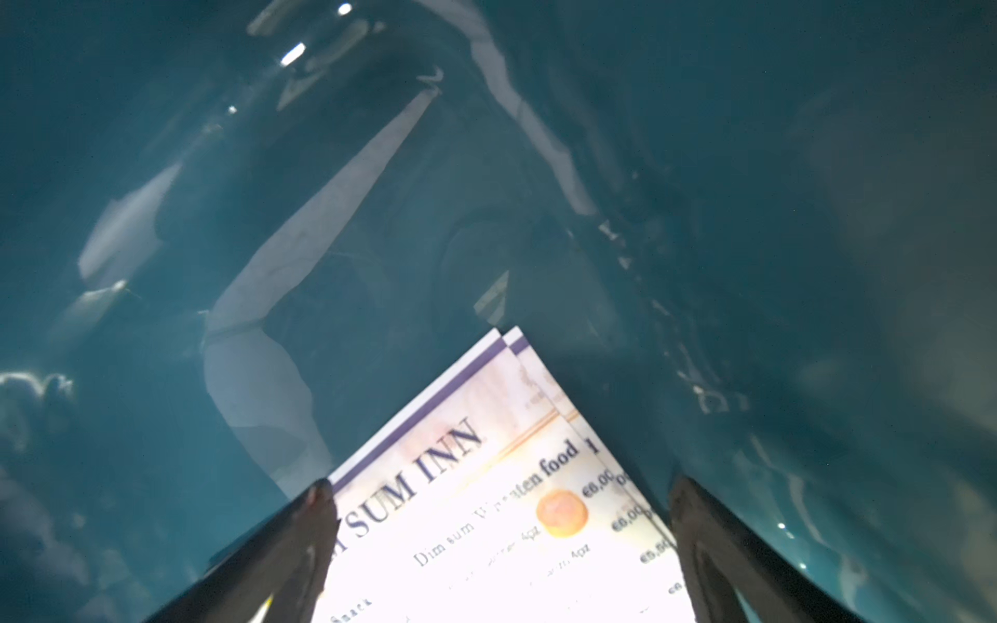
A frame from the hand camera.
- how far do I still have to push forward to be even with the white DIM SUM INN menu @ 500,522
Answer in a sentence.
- The remaining forward travel before the fingers are even with the white DIM SUM INN menu @ 500,522 is 9 millimeters.
